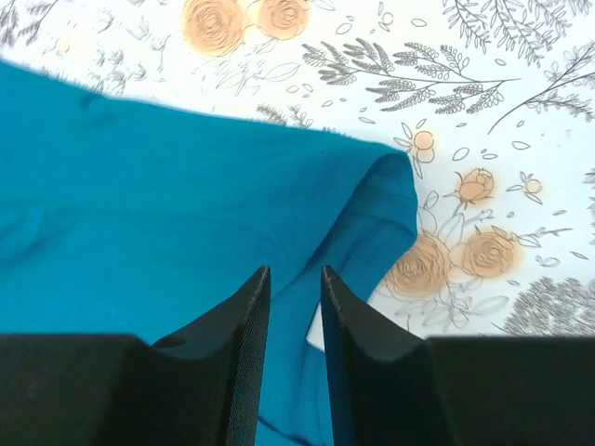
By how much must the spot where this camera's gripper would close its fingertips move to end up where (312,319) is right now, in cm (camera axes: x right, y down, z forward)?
(1.1, 3.7, 7.4)

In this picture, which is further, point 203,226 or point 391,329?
point 203,226

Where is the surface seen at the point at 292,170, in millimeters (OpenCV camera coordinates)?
(-3, -32, 205)

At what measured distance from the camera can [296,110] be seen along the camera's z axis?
0.21 metres

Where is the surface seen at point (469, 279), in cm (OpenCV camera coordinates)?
(9.9, 3.0, 21.0)

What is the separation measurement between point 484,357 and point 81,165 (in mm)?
250

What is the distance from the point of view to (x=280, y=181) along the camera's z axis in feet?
0.68

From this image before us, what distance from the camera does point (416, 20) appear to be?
191 mm

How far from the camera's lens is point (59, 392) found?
31 millimetres

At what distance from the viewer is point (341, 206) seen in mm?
205

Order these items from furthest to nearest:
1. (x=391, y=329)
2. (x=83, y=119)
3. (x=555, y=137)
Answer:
(x=83, y=119) → (x=555, y=137) → (x=391, y=329)

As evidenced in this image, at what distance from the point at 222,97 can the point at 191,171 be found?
0.05 meters

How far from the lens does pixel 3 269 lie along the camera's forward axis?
249 mm

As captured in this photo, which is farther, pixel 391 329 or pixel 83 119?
pixel 83 119

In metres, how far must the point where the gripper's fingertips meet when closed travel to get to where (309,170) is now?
0.07

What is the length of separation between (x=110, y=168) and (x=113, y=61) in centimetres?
6.4

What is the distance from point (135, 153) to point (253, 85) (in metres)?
0.08

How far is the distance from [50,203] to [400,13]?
23.8 cm

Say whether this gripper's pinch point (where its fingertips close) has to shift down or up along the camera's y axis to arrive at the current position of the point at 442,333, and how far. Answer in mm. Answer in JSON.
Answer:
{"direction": "down", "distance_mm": 44}

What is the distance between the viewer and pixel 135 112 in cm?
21.4

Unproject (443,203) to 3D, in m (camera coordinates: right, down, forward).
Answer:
(0.082, -0.013, 0.205)

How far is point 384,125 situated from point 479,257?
92mm

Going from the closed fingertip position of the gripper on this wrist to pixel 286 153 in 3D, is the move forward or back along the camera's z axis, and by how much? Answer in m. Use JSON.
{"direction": "forward", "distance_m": 0.058}

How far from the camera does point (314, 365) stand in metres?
0.23

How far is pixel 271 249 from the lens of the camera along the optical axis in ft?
0.71

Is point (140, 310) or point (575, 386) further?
point (140, 310)

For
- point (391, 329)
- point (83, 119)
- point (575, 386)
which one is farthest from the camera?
point (83, 119)
